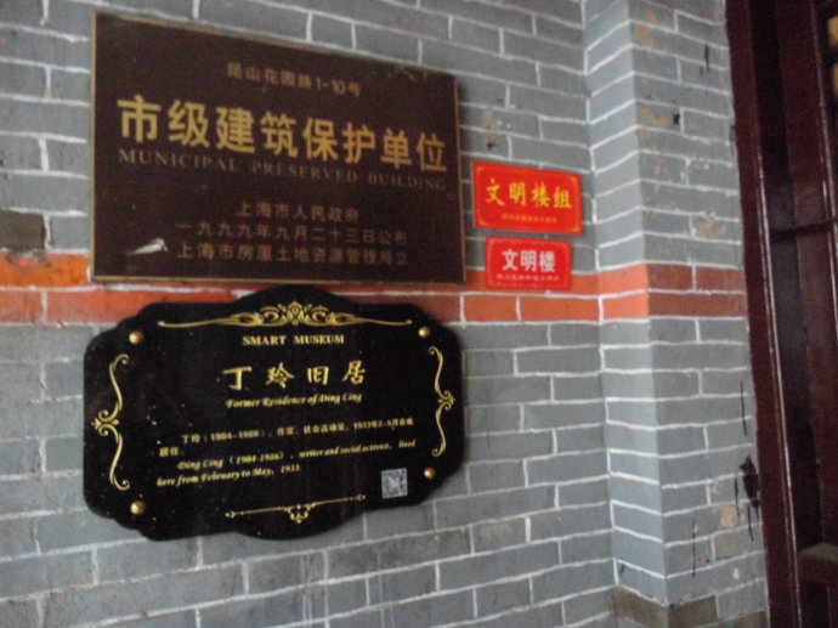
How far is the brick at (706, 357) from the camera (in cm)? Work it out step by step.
Edge pixels: (652, 357), (748, 360)
True size ≈ 19.7 cm
Size in the image = √((748 - 652)² + (360 - 357)²) = 96 px
Focal length ≈ 600 px
Depth = focal length · true size / size in the image = 600 · 19.7 / 96 = 123.1 cm
